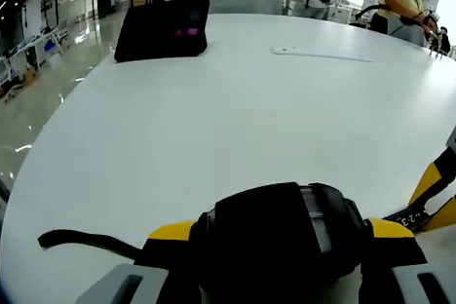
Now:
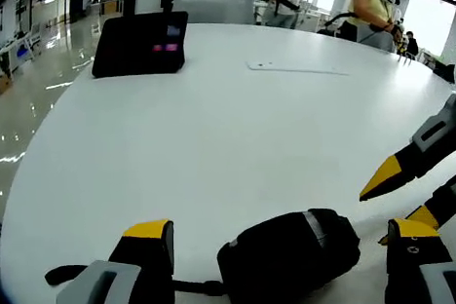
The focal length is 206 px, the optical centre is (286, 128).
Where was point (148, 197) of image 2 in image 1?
[150, 170]
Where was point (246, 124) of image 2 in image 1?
[262, 104]
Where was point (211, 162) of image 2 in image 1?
[221, 139]
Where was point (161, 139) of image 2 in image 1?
[172, 116]
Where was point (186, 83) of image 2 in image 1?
[209, 67]
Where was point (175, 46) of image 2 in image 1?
[197, 30]
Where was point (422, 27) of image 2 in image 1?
[454, 23]
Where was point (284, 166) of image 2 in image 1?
[298, 147]
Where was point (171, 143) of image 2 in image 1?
[181, 120]
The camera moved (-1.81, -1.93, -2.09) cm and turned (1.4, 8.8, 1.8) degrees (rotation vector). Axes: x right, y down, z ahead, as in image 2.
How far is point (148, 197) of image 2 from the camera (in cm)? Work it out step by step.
In image 1: (150, 170)
Lens distortion: too large to triangulate
Depth by eye ≈ 16.5 cm
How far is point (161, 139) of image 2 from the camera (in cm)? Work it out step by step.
In image 1: (172, 116)
Lens distortion: too large to triangulate
Depth by eye ≈ 23.2 cm
